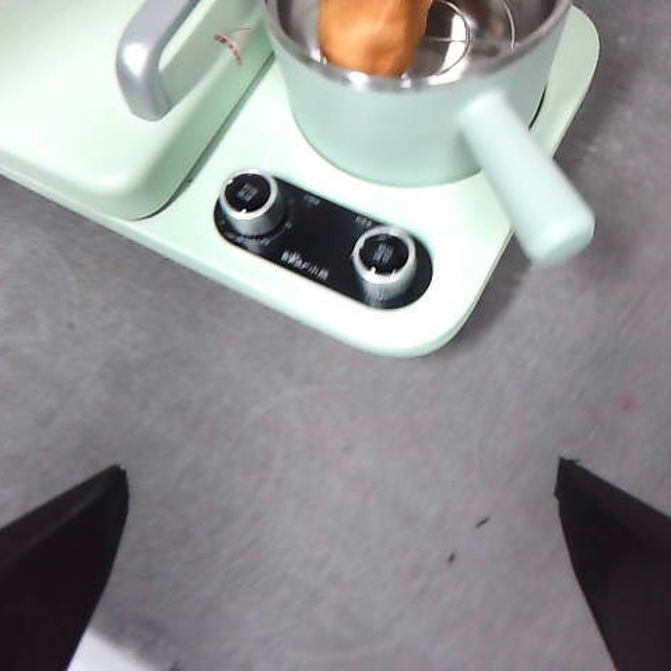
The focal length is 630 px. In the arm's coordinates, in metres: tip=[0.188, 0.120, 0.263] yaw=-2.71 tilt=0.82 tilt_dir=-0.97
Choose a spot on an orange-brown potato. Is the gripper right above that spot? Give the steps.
Orange-brown potato: at (366, 35)
Spot straight below the gripper: (416, 575)
Error right in the picture ~ -0.006 m
Error up in the picture ~ 0.236 m
Picture right, in the arm's axes = (cos(yaw), sin(yaw)) = (cos(-2.71), sin(-2.71)) = (-0.908, -0.418)
Picture up, in the arm's axes = (-sin(yaw), cos(yaw)) = (0.418, -0.908)
Move = error right * picture right + error up * picture up = -0.006 * (-0.908, -0.418) + 0.236 * (0.418, -0.908) = (0.104, -0.212) m
Goal = tip + move = (0.188, 0.120) + (0.104, -0.212) = (0.292, -0.092) m
Length of the move = sqrt(0.104**2 + (-0.212)**2) = 0.236 m
Lined up (within 0.02 m)? 0.236 >= 0.02, so no
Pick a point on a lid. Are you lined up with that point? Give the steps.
Lid: at (28, 94)
Spot straight below the gripper: (416, 575)
Error right in the picture ~ -0.210 m
Error up in the picture ~ 0.259 m
Picture right, in the arm's axes = (cos(yaw), sin(yaw)) = (cos(-2.71), sin(-2.71)) = (-0.908, -0.418)
Picture up, in the arm's axes = (-sin(yaw), cos(yaw)) = (0.418, -0.908)
Move = error right * picture right + error up * picture up = -0.210 * (-0.908, -0.418) + 0.259 * (0.418, -0.908) = (0.299, -0.147) m
Goal = tip + move = (0.188, 0.120) + (0.299, -0.147) = (0.487, -0.027) m
Length of the move = sqrt(0.299**2 + (-0.147)**2) = 0.333 m
Lined up (within 0.02 m)? 0.333 >= 0.02, so no
